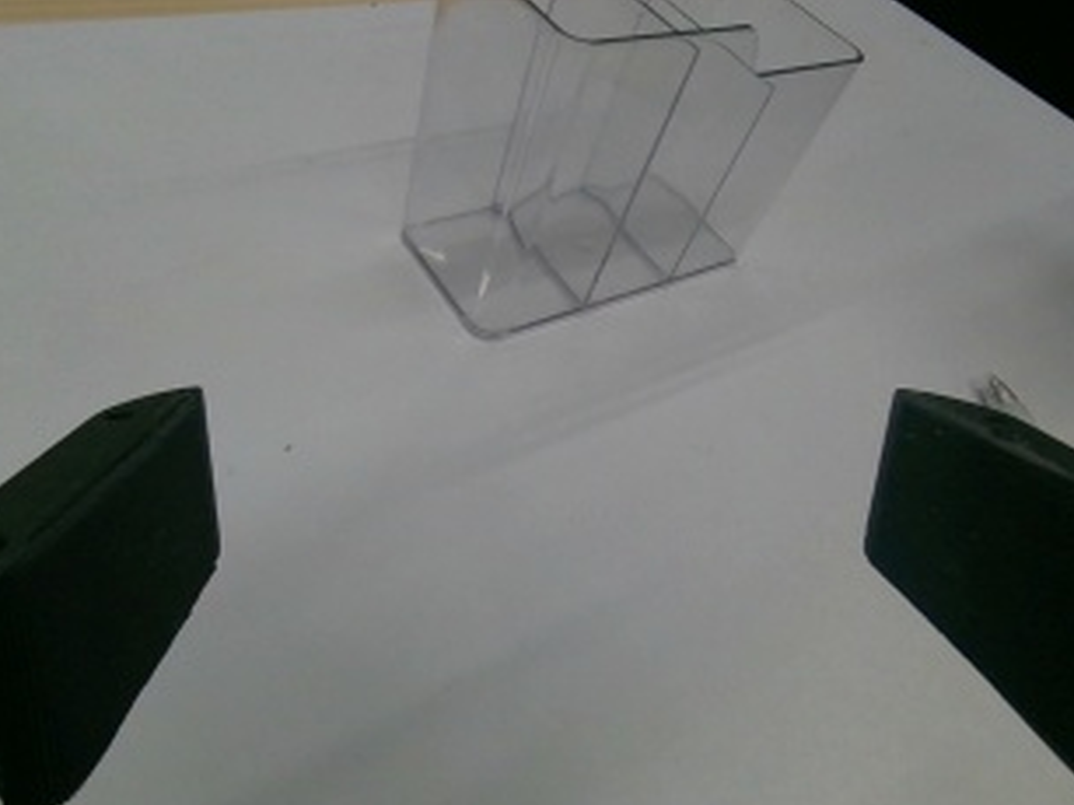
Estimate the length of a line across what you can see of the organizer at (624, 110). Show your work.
Real size ≈ 13.1 cm
Opposite edges: (414, 166), (792, 166)
Size in the image = 792 - 414 = 378 px
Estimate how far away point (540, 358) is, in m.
0.250
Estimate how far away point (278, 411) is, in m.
0.216
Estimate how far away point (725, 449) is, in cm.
24.4
